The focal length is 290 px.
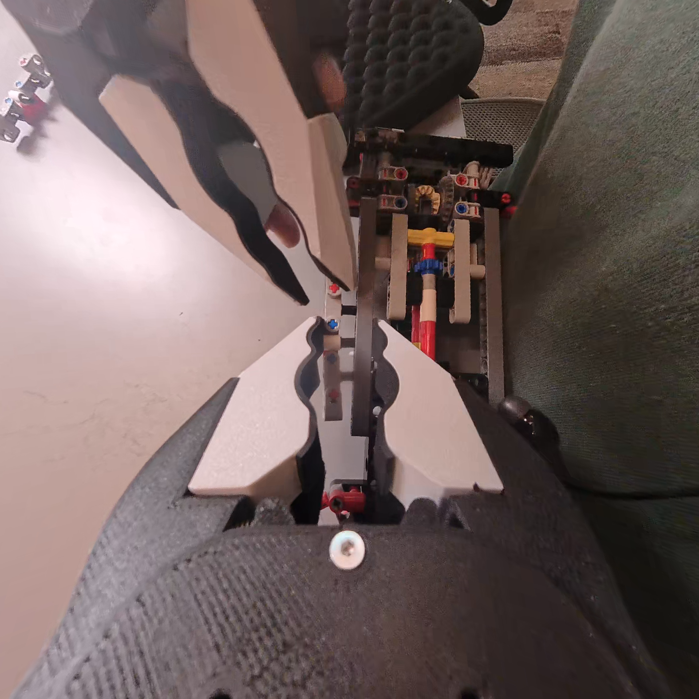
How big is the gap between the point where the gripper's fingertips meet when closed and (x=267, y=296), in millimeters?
80

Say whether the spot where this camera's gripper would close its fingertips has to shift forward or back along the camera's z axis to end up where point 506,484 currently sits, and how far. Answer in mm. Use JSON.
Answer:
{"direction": "back", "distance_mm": 88}

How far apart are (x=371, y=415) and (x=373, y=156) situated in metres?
0.137

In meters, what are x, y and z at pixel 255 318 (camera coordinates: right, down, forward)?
(-0.065, -0.021, 0.201)

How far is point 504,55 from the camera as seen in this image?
111.1 centimetres

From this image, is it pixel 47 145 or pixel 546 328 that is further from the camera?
pixel 47 145

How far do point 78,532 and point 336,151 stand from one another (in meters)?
0.251

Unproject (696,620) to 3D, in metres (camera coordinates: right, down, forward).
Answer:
(0.088, 0.069, 0.075)

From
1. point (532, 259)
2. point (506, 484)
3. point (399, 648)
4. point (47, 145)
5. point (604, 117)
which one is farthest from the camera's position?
point (47, 145)

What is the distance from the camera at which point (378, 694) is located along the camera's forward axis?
37 millimetres

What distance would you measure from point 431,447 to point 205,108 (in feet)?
0.469

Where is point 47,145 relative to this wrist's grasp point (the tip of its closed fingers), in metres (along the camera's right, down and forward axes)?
(-0.240, -0.148, 0.081)

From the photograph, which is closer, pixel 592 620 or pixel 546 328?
pixel 592 620

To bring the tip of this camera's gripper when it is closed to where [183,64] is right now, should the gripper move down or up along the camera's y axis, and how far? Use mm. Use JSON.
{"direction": "up", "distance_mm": 88}

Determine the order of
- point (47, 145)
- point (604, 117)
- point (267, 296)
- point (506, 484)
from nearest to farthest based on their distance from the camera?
point (506, 484) → point (604, 117) → point (267, 296) → point (47, 145)

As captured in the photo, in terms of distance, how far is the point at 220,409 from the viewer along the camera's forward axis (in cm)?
8.3

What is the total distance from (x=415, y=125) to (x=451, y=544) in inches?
10.73

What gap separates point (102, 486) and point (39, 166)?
0.250 metres

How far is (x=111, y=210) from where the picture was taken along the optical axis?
221mm

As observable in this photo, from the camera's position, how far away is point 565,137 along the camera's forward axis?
0.366 feet

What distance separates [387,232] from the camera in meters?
0.155

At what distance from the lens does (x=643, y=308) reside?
8.3 cm

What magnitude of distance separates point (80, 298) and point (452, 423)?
0.849ft

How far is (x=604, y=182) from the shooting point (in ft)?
0.315

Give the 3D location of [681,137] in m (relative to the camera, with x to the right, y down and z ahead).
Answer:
(0.086, -0.055, 0.075)

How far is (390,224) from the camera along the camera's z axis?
0.152 m

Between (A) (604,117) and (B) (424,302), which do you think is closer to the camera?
(A) (604,117)
